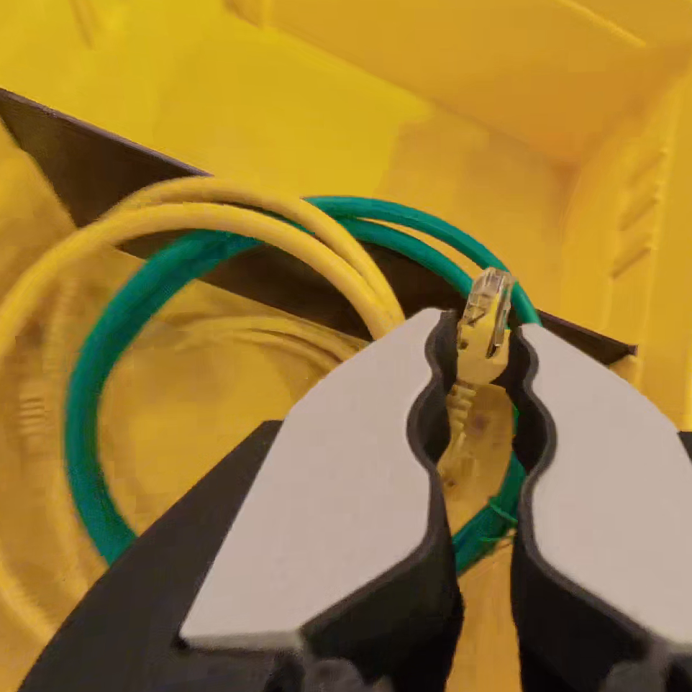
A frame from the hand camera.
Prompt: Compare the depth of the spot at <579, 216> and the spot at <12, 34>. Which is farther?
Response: the spot at <579, 216>

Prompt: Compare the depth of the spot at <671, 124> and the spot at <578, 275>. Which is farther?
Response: the spot at <578, 275>

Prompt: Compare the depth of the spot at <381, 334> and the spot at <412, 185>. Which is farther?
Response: the spot at <412, 185>

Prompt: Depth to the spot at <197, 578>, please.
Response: 73 mm

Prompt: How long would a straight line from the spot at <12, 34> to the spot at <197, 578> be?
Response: 165 mm

